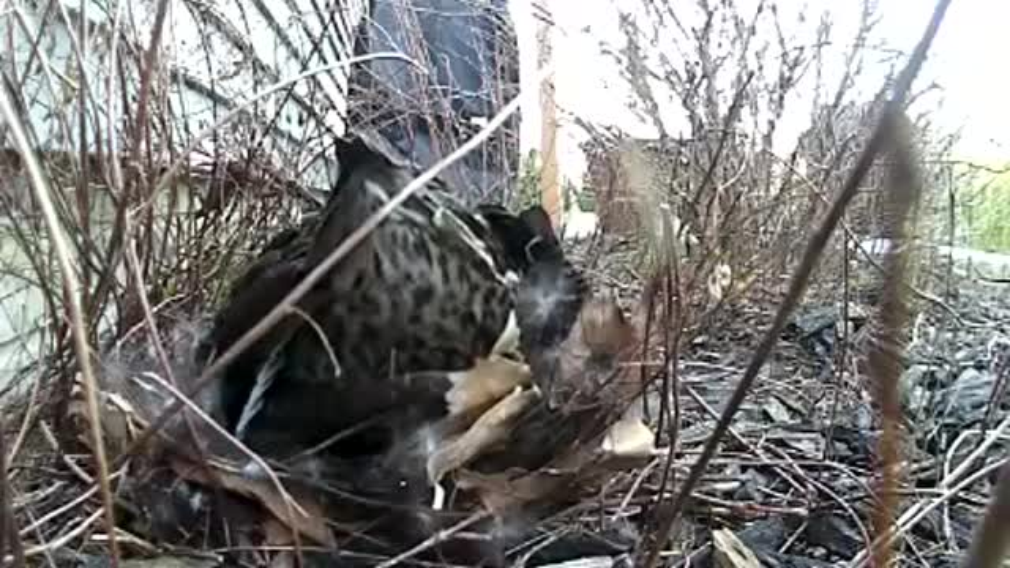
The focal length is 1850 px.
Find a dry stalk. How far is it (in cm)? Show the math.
Pixel: (319, 272)
Endpoints: (117, 458), (546, 70)
Span in the image = sqrt((546 - 117)^2 + (458 - 70)^2) = 578 px
True span: about 33.0 cm
Distance from the camera = focal length * true span / span in the image = 1850 * 33.0 / 578 = 105.6 cm
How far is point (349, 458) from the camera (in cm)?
142.1
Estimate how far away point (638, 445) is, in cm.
153.3
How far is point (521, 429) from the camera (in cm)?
147.4
